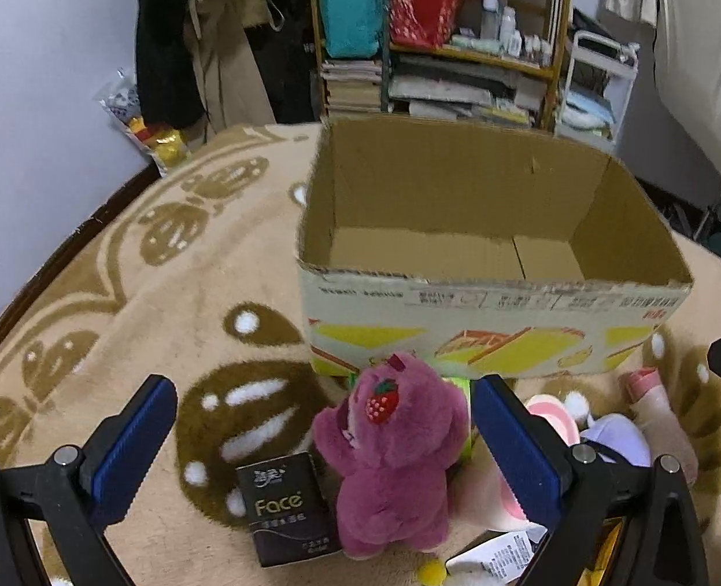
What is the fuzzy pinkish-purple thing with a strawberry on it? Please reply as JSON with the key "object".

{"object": "plush toy"}

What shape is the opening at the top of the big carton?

Roughly rectangular

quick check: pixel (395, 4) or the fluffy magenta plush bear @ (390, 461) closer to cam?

the fluffy magenta plush bear @ (390, 461)

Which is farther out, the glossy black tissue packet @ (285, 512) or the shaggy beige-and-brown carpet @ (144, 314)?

the shaggy beige-and-brown carpet

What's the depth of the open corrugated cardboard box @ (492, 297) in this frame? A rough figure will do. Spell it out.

one hundred fifty millimetres

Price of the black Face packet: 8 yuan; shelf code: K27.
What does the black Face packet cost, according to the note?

The black Face packet costs 8 yuan.

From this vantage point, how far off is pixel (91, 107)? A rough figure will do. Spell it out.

seven hundred forty-one millimetres

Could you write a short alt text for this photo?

Gripper jaws with blue pads reach toward a plush toy and other small items in front of an open carton on a patterned beige blanket.

